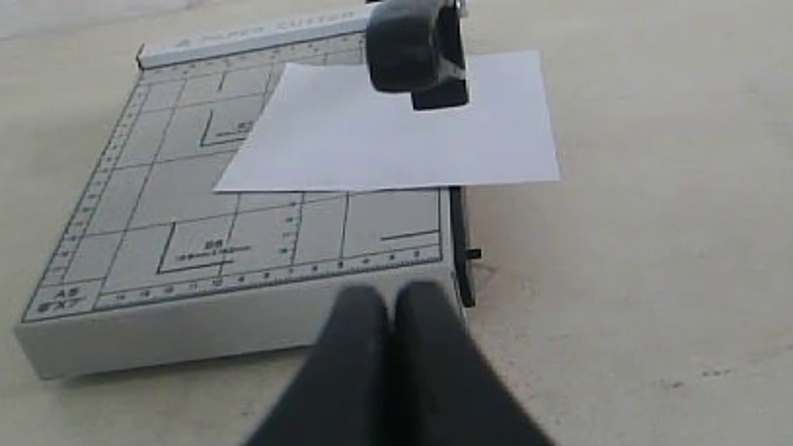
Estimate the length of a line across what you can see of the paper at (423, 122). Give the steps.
Physical size: about 14.5 cm
Endpoints: (252, 132), (548, 115)
Apparent size = sqrt((548 - 252)^2 + (132 - 115)^2) = 296 px
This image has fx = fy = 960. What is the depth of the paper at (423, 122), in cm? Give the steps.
Distance = focal length * physical size / apparent size = 960 * 14.5 / 296 = 47.0 cm
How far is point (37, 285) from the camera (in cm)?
40.6
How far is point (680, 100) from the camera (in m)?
0.486
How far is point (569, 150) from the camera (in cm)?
46.9
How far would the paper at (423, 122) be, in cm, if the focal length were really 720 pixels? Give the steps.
Distance = focal length * physical size / apparent size = 720 * 14.5 / 296 = 35.3 cm
